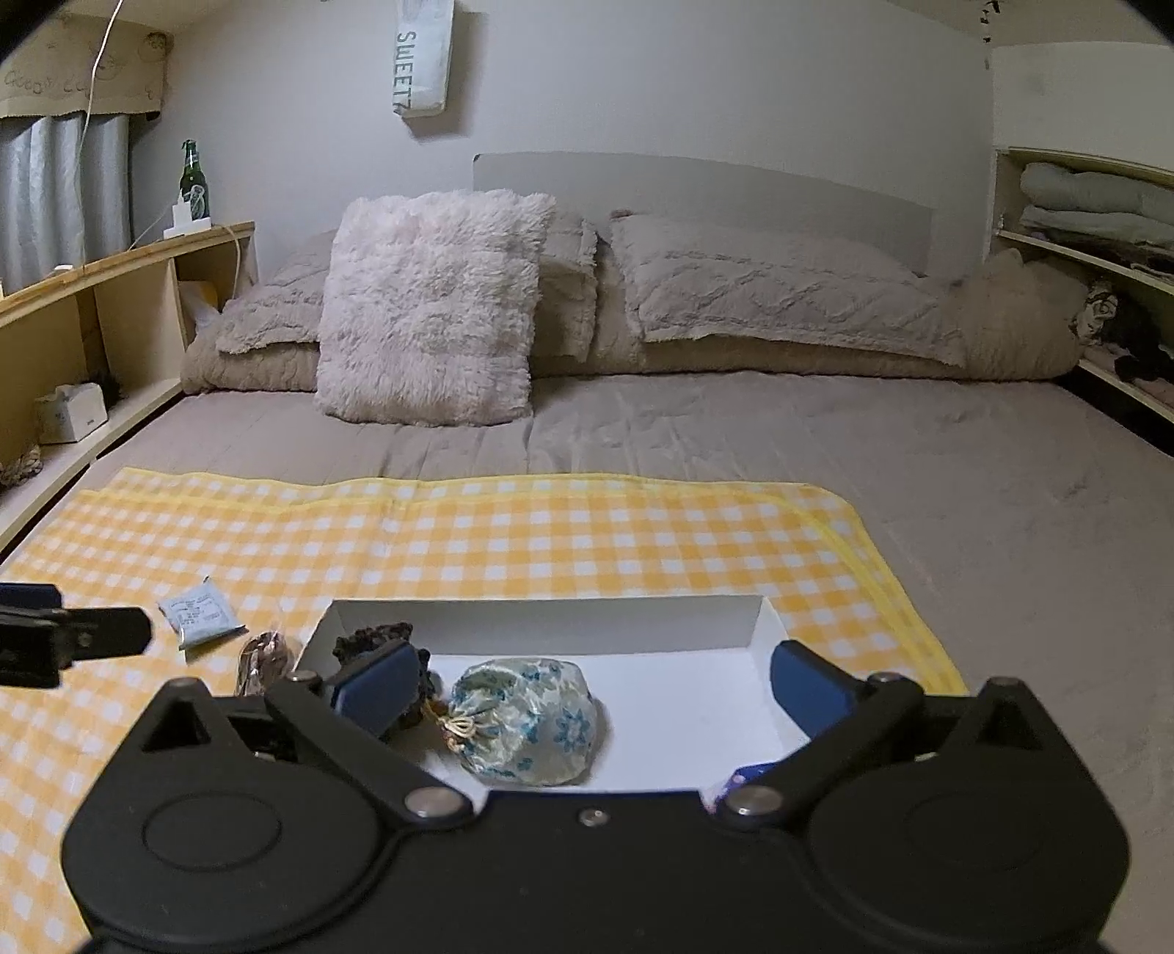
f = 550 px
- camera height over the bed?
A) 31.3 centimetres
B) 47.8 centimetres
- A
